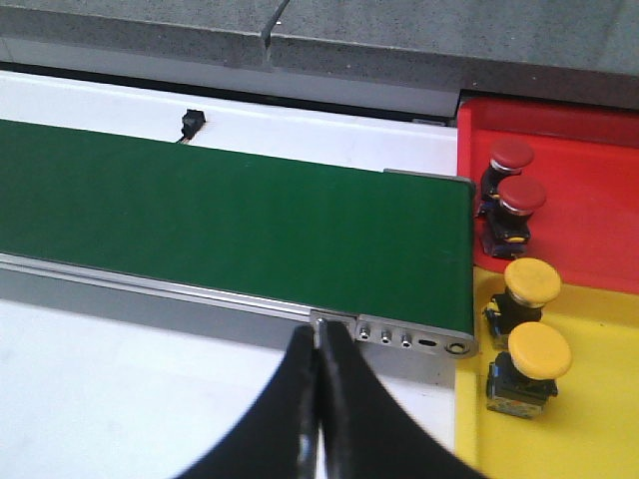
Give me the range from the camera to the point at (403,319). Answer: It's roughly 13.0 in from the lens.
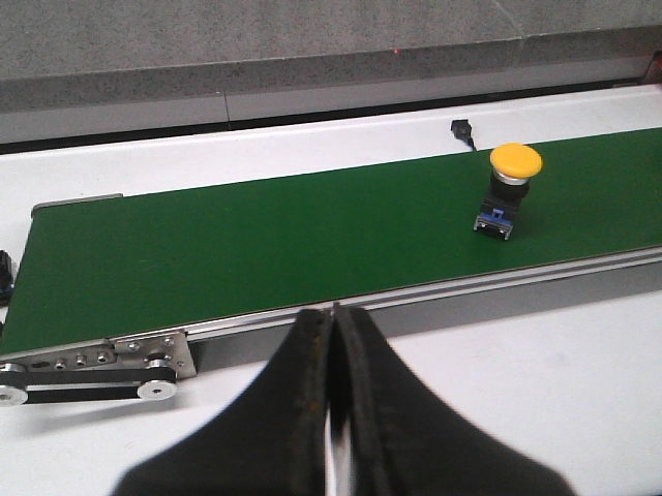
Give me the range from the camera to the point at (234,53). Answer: It's roughly 23.2 in from the lens.
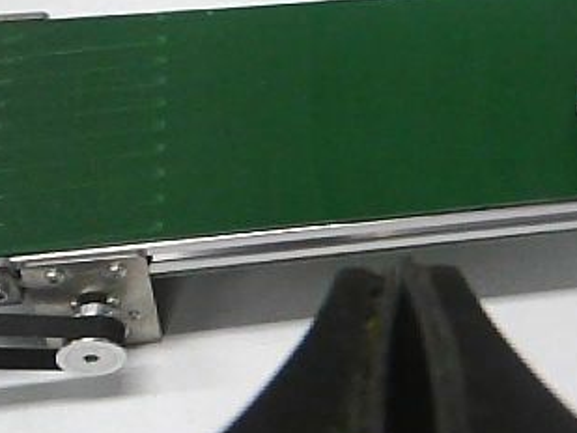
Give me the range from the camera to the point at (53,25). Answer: It's roughly 18.8 in from the lens.
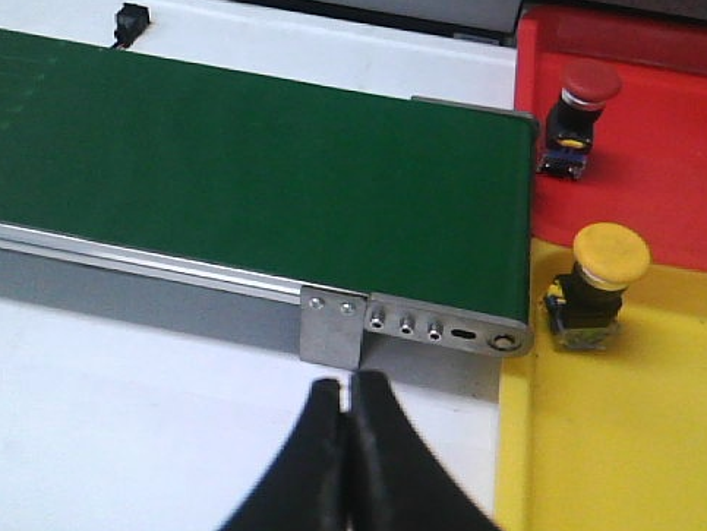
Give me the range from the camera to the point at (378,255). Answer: It's roughly 14.3 in from the lens.
